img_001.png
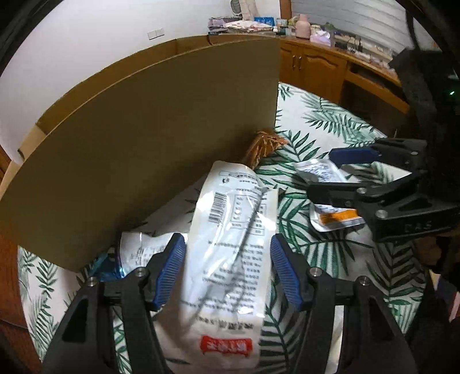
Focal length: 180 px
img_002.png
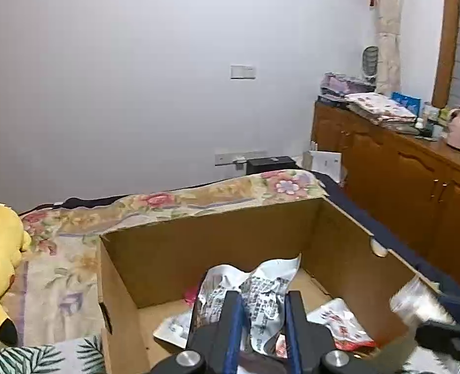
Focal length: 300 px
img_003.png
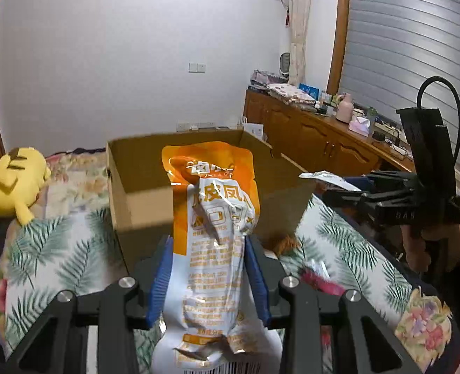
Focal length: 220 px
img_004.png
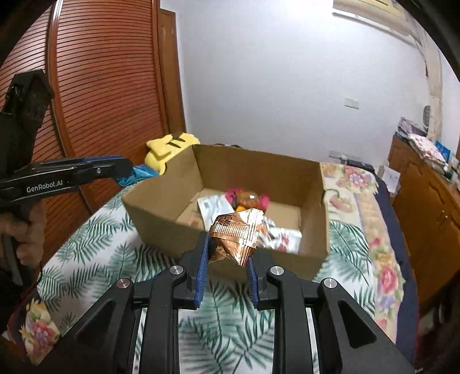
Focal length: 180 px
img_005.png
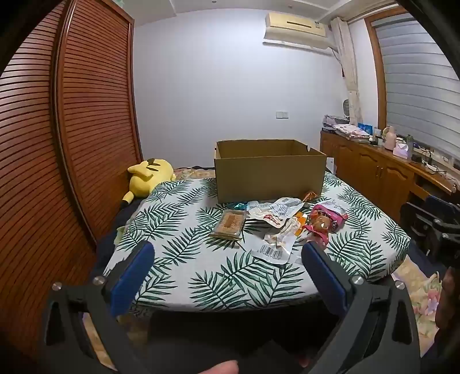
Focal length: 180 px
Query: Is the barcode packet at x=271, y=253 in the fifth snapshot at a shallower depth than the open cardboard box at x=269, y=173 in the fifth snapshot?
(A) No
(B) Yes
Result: (B) Yes
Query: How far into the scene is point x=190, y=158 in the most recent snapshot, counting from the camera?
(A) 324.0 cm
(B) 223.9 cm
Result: (B) 223.9 cm
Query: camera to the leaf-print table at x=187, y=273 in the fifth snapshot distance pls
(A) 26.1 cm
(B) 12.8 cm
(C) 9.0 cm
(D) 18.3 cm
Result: (A) 26.1 cm
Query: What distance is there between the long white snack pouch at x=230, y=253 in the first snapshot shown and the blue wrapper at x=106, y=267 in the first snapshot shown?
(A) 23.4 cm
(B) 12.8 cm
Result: (B) 12.8 cm
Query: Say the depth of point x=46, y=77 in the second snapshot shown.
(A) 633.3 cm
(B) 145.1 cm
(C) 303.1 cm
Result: (B) 145.1 cm
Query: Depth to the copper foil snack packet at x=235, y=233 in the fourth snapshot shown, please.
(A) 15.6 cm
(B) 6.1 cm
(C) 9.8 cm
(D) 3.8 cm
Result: (C) 9.8 cm
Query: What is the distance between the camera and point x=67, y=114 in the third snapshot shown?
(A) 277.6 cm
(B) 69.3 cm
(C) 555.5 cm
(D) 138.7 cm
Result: (D) 138.7 cm
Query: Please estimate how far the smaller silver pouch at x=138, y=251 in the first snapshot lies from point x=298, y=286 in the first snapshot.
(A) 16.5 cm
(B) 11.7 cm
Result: (B) 11.7 cm
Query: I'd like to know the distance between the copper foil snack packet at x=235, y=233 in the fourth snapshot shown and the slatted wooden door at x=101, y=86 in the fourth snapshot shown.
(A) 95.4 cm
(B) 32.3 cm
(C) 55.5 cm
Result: (A) 95.4 cm
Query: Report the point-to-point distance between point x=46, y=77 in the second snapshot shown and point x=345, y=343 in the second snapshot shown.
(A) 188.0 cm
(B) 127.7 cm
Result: (A) 188.0 cm
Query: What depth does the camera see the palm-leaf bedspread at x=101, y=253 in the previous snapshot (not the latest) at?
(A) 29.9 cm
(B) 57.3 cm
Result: (A) 29.9 cm
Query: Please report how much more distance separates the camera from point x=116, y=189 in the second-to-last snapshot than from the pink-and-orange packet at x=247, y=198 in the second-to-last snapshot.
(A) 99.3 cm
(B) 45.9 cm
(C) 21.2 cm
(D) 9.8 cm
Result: (B) 45.9 cm
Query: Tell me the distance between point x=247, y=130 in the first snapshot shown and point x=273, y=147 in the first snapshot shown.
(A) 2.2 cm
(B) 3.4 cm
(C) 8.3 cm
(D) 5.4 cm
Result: (B) 3.4 cm
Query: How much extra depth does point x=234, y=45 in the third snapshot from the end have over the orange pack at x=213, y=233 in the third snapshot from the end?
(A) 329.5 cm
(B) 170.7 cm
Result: (B) 170.7 cm
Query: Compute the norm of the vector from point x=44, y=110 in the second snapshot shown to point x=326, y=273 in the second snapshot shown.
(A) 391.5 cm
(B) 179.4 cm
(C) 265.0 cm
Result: (B) 179.4 cm
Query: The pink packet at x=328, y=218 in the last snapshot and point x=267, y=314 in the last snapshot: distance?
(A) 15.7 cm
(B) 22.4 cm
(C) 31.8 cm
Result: (B) 22.4 cm
